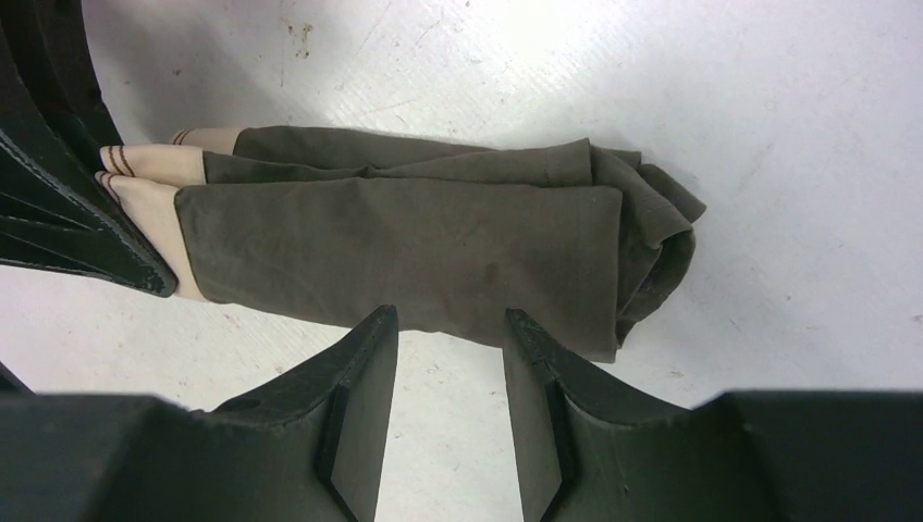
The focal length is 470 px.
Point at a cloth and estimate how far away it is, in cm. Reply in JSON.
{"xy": [331, 222], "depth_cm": 20.9}
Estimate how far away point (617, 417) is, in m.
0.07
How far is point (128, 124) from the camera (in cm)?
25.8
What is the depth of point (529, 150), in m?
0.20
